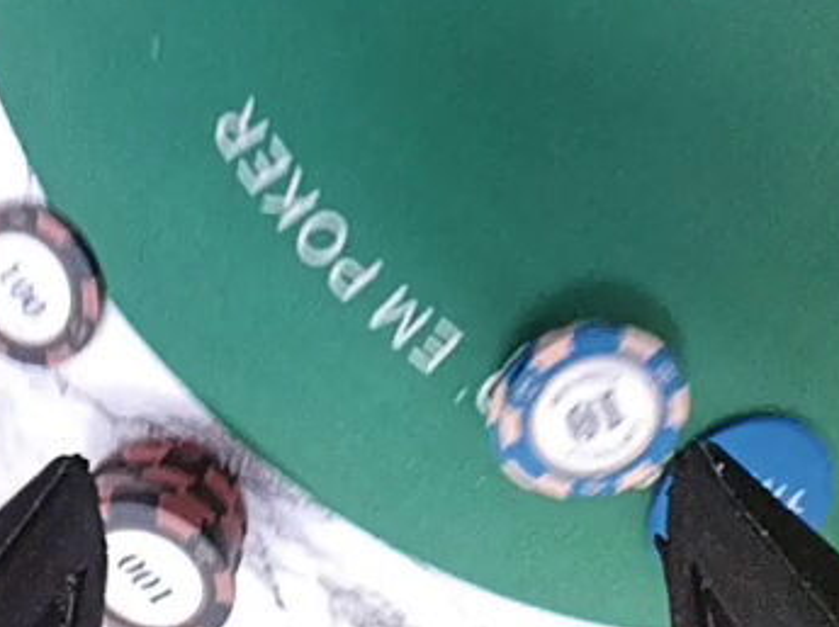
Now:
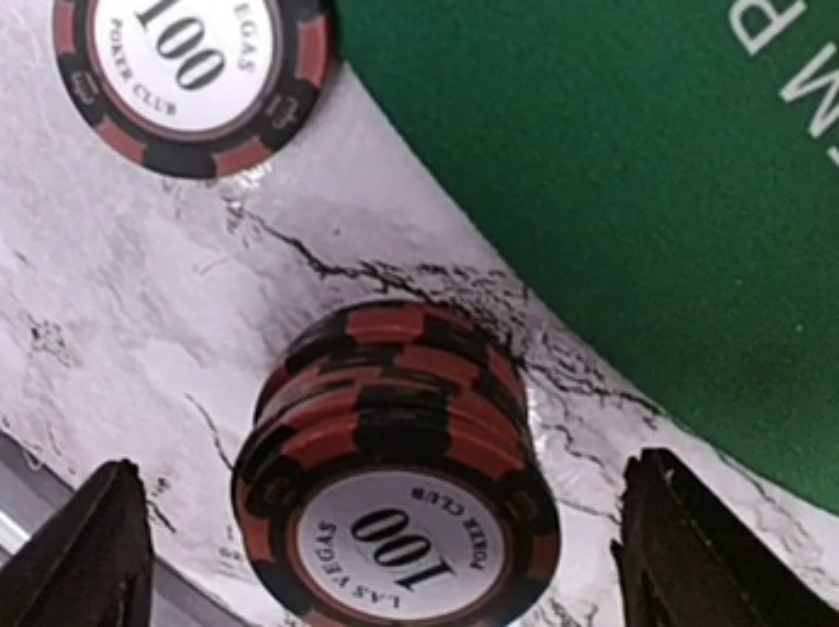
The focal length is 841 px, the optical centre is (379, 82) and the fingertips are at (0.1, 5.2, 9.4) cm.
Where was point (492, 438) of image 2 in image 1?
[186, 518]
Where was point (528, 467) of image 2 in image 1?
[208, 534]
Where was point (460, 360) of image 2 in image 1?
[184, 474]
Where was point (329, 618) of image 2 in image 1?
[115, 622]
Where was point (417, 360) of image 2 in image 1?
[157, 473]
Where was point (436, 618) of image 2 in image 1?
[174, 625]
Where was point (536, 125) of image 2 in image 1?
[223, 340]
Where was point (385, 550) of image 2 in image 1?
[137, 579]
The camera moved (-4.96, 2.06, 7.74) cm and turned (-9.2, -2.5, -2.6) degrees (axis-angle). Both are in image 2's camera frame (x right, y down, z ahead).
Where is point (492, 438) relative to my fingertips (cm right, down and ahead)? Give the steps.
Match in image 1: (186, 518)
Lens distortion: too large to triangulate
Depth ≈ 9.0 cm
Right of the camera ≈ 1.3 cm
Down from the camera ≈ 4.1 cm
From the fingertips = (right, down, depth) - fingertips = (1.3, 4.1, 9.0) - (0.1, 5.2, 9.4) = (1.2, -1.1, -0.4) cm
Between the fingers? maybe
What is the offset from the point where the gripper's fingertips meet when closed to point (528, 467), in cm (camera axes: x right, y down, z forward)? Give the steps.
Match in image 1: (208, 534)
Lens distortion: too large to triangulate
Depth ≈ 8.9 cm
Right of the camera ≈ 1.7 cm
Down from the camera ≈ 4.4 cm
From the fingertips = (right, down, depth) - fingertips = (1.7, 4.4, 8.9) - (0.1, 5.2, 9.4) = (1.6, -0.8, -0.5) cm
Between the fingers? yes
